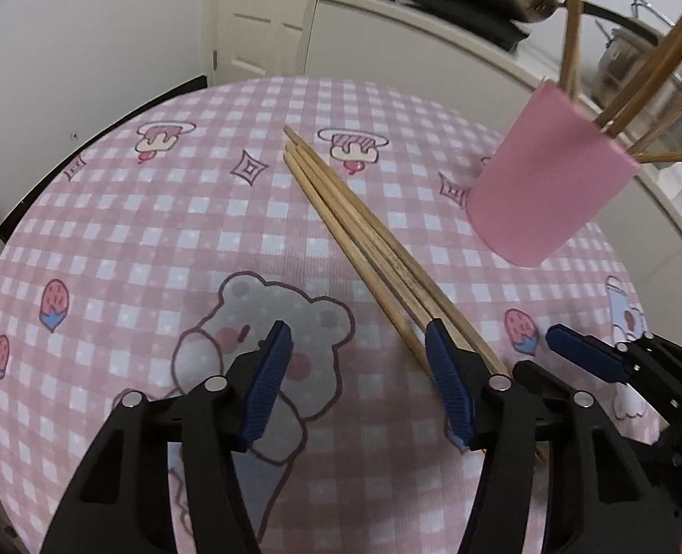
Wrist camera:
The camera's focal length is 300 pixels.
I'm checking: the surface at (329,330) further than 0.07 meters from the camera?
Yes

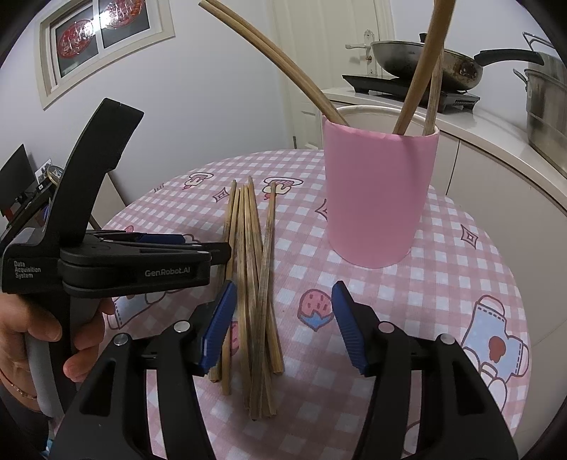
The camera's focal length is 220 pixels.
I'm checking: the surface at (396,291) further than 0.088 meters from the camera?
Yes

